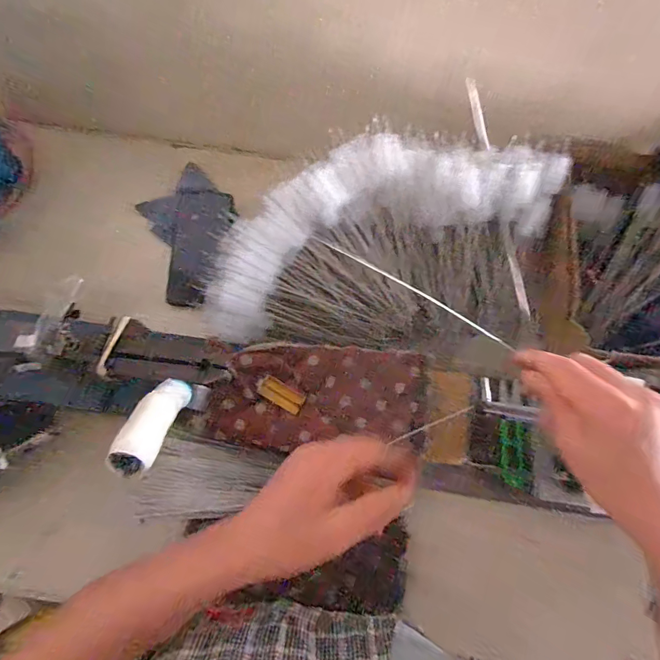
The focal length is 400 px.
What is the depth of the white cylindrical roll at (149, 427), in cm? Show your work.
Endpoints: (176, 379), (120, 474)
Physical size ≈ 7.6 cm
Size in pixels = √((176 − 120)² + (474 − 379)²) = 110 px
Depth = focal length × physical size / size in pixels = 400 × 7.6 / 110 = 27.6 cm
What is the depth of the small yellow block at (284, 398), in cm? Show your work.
Endpoints: (258, 381), (301, 407)
Physical size ≈ 5.6 cm
Size in pixels = √((301 − 258)² + (407 − 381)²) = 50 px
Depth = focal length × physical size / size in pixels = 400 × 5.6 / 50 = 44.8 cm
